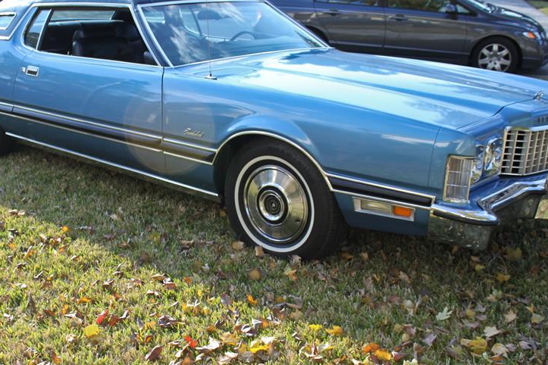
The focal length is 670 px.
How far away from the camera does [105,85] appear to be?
4.62m

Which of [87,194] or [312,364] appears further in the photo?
[87,194]

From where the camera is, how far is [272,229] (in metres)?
4.08

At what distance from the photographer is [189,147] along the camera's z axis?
4.22 meters

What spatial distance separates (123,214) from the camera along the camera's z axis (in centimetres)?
474

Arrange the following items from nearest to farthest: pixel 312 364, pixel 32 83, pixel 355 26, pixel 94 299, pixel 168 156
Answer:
pixel 312 364
pixel 94 299
pixel 168 156
pixel 32 83
pixel 355 26

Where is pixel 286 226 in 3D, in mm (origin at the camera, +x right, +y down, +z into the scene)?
(76, 264, 4009)

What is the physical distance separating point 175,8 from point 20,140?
1864mm

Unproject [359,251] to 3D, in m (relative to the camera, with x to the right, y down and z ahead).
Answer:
(0.54, 0.43, 4.24)

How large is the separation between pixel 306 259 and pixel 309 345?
2.78ft

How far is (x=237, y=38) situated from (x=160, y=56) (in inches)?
26.4

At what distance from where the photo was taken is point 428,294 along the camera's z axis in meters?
3.72

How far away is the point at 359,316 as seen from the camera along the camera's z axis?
3.48 metres

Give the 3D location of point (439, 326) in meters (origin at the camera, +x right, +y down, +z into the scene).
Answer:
(0.83, 0.72, 3.39)

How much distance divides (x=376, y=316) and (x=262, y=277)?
0.73 m

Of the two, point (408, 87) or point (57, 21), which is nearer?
point (408, 87)

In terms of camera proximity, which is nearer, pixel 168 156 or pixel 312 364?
pixel 312 364

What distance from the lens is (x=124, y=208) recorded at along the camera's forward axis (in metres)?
4.87

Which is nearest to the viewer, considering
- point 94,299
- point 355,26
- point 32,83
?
point 94,299

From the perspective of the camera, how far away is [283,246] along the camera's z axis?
13.4ft

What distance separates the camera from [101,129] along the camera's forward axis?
469 centimetres

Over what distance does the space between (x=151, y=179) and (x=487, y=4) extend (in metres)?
6.66

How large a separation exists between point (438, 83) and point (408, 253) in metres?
1.05
